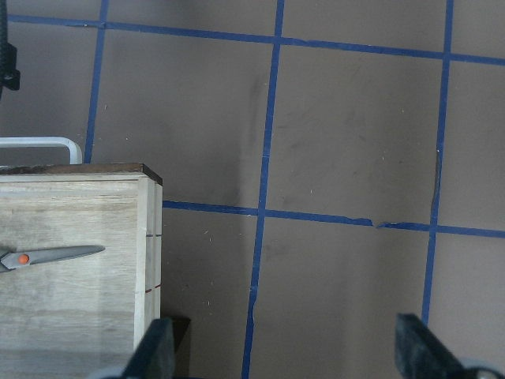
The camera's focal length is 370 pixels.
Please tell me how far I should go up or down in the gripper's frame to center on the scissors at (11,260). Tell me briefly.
Move 39 mm down.
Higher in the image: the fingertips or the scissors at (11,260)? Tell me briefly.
The scissors at (11,260) is higher in the image.
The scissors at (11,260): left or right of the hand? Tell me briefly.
Confirmed: left.
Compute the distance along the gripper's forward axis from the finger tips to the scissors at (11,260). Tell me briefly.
The scissors at (11,260): 216 mm.
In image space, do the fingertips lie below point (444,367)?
No.
